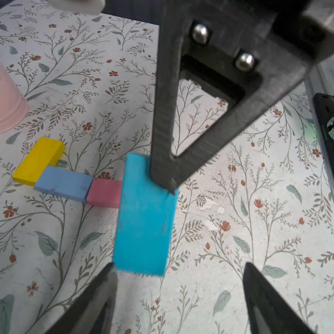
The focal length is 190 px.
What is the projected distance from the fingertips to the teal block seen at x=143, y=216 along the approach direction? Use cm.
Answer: 1.4 cm
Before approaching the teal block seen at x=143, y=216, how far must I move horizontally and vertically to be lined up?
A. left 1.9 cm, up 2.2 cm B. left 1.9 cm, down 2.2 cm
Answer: A
